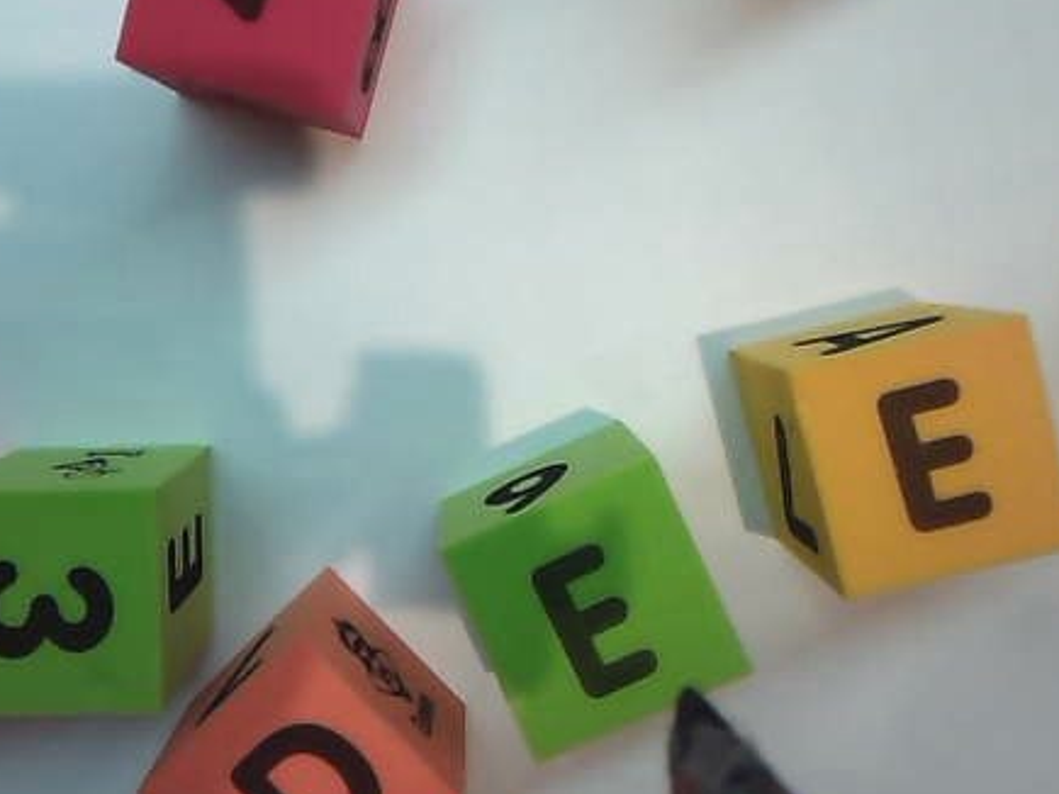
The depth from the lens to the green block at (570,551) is 23.5 centimeters.
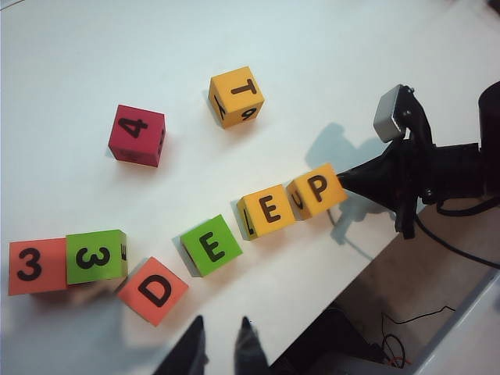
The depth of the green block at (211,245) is 38.6 centimeters.
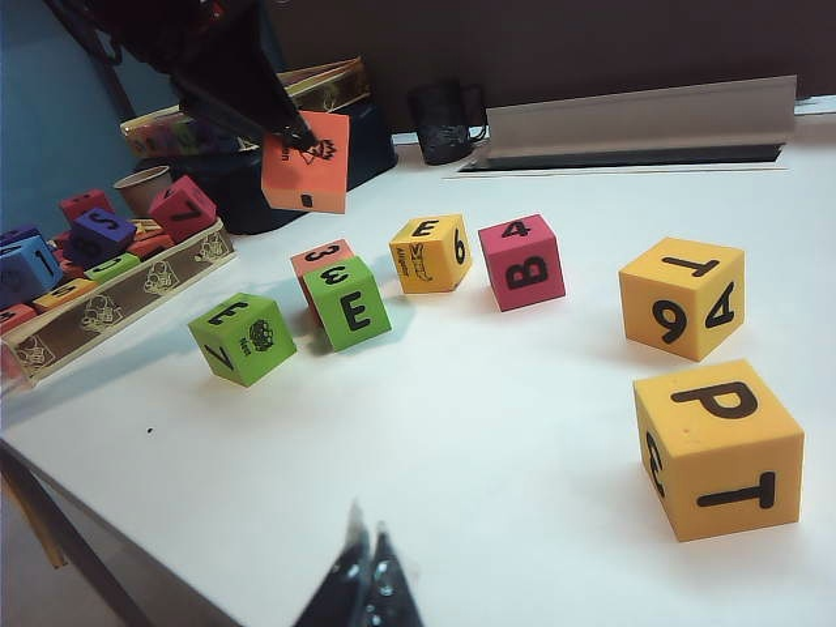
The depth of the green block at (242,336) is 44.4 centimeters.
